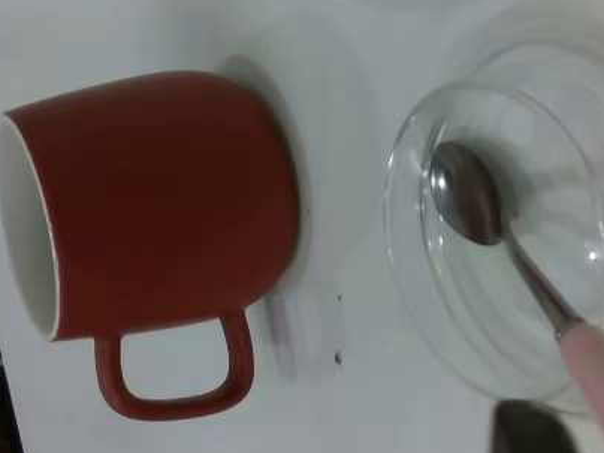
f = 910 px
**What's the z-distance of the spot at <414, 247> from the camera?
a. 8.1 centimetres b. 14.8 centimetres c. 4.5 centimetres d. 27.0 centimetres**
d. 27.0 centimetres

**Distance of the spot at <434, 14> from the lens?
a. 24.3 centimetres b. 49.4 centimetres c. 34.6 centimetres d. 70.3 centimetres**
a. 24.3 centimetres

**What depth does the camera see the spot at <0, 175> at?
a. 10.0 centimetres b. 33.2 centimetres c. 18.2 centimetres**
b. 33.2 centimetres

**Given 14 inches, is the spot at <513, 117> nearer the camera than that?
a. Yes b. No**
a. Yes

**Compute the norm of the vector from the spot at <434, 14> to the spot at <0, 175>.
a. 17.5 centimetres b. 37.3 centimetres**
a. 17.5 centimetres

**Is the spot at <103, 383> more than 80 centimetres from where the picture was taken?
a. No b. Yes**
a. No

